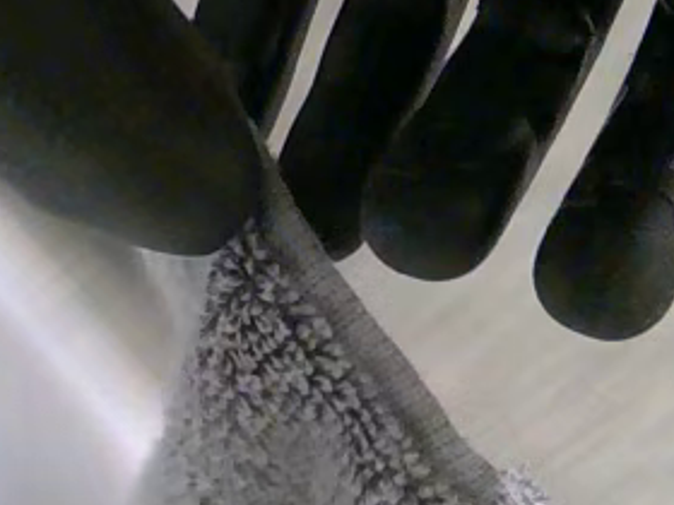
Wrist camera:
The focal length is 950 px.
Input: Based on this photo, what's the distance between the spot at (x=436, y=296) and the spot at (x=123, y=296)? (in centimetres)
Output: I'd say 21.4cm.
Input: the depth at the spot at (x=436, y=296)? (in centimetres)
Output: The camera is 58.5cm from the spot at (x=436, y=296).
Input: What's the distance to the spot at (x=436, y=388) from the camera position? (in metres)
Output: About 0.588m from the camera.
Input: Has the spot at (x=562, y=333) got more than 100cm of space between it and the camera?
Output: No
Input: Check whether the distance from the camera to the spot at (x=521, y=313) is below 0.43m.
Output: No
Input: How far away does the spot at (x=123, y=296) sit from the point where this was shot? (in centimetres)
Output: 64.2cm or so.
